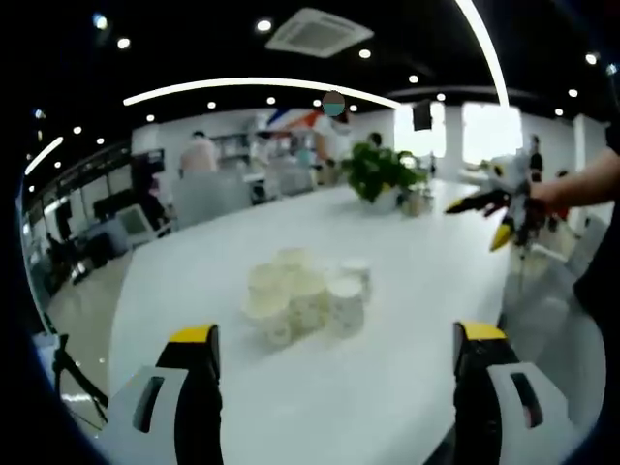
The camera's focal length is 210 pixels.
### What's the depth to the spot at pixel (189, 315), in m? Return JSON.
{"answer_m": 0.348}

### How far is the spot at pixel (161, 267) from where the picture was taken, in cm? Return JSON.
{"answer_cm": 53.1}

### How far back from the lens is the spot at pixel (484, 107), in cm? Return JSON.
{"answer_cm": 318.8}

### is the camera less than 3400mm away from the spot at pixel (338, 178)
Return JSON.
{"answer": true}

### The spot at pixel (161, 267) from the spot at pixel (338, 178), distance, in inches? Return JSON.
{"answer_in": 55.3}

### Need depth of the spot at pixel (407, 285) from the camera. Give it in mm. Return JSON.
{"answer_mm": 417}

